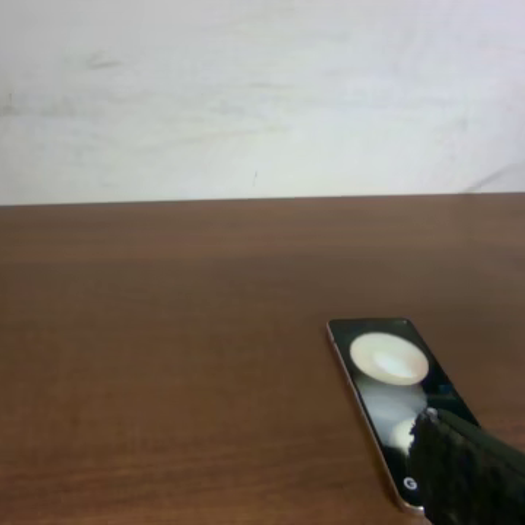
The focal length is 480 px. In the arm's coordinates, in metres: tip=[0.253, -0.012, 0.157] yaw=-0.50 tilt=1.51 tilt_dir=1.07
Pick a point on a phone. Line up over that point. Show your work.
Phone: pixel (397, 378)
Where the gripper would land: below the picture
Offset right in the picture: about 0.138 m
Offset up in the picture: about 0.184 m
Picture right, in the arm's axes = (cos(yaw), sin(yaw)) = (cos(-0.50), sin(-0.50)) = (0.878, -0.479)
Picture up, in the arm's axes = (-sin(yaw), cos(yaw)) = (0.479, 0.878)
Move = offset right * picture right + offset up * picture up = 0.138 * (0.878, -0.479) + 0.184 * (0.479, 0.878) = (0.209, 0.095) m
New position = tip + move = (0.253, -0.012) + (0.209, 0.095) = (0.462, 0.083) m
Distance to move = sqrt(0.209^2 + 0.095^2) = 0.230 m
Lined up before moving (within 0.02 m)? 0.230 >= 0.02, so no
